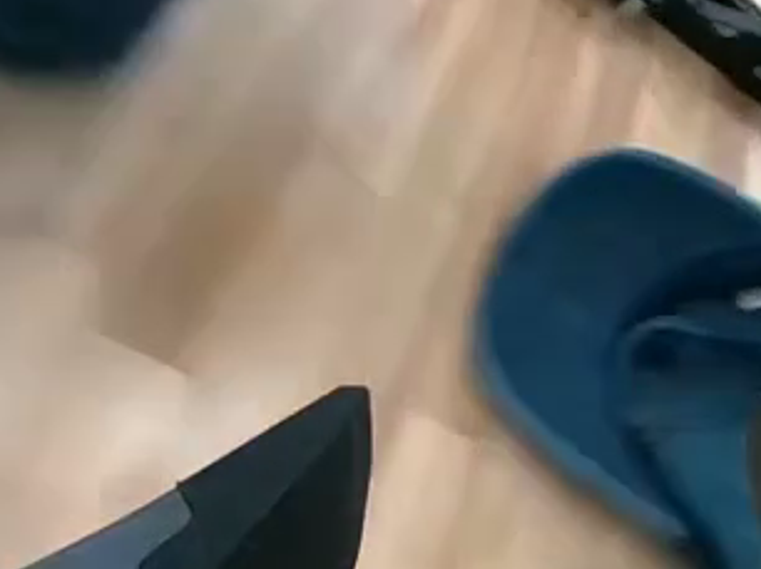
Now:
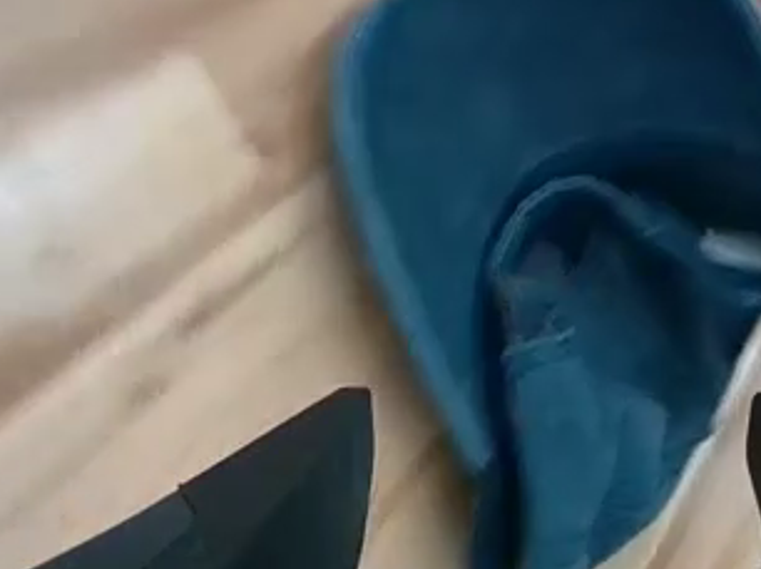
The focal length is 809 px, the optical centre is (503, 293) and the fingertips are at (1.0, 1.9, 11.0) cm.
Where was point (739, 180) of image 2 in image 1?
[741, 265]
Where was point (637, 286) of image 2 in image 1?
[716, 352]
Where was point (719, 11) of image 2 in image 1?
[677, 185]
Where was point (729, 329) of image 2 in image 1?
out of view
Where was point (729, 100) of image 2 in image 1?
[708, 226]
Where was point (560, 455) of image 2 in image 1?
[730, 505]
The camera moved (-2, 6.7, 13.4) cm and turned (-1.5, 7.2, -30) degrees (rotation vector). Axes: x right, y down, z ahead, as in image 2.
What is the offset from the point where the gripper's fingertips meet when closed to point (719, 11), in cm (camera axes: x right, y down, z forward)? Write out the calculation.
In image 1: (677, 185)
Lens distortion: small
With the camera's turn undone = (677, 185) rotated by (1.5, -7.2, 30) degrees = (613, 241)
Shift in y = 241 - 11 = 230 px
Pixels from centre = 241 - 293 = -52 px
Depth = (focal length × move down - pixels from centre × move ahead) / shift = (809 × 6.7 - (-52) × 13.4) / 230 = (5420.3 - (-696.8)) / 230 = 6117.1 / 230 = 26.6 cm
Right of the camera ≈ 7.2 cm
Down from the camera ≈ -9.4 cm
From the fingertips = (right, down, depth) - fingertips = (7.2, -9.4, 26.6) - (1.0, 1.9, 11.0) = (6.2, -11.3, 15.6) cm
Would closing now pinch that exact spot? no
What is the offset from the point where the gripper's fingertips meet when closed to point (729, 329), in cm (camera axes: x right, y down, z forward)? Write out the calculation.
In image 1: out of view, so can't triangulate
Estimated depth ≈ 31.5 cm
Right of the camera = (x - centre x) × depth / focal length = (729 - 503) × 31.5 / 809 = 8.8 cm
Down from the camera = (y - centre y) × depth / focal length = (329 - 293) × 31.5 / 809 = 1.4 cm
From the fingertips = (right, down, depth) - fingertips = (8.8, 1.4, 31.5) - (1.0, 1.9, 11.0) = (7.8, -0.5, 20.5) cm
Would closing now pinch that exact spot? no
